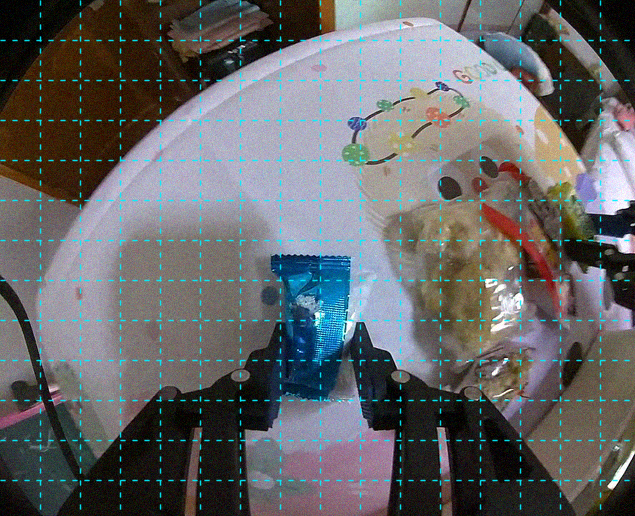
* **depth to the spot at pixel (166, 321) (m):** 0.13
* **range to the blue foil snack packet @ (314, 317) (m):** 0.10
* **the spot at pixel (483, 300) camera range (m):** 0.09
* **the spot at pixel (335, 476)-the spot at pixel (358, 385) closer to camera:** spot at pixel (358, 385)
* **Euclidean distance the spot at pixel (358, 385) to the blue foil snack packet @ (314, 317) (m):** 0.03
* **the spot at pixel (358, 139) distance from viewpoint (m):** 0.13
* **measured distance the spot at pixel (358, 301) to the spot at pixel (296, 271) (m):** 0.03
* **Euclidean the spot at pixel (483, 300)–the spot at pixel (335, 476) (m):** 0.13
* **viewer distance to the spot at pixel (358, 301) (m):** 0.11
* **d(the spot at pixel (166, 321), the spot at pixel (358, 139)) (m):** 0.16
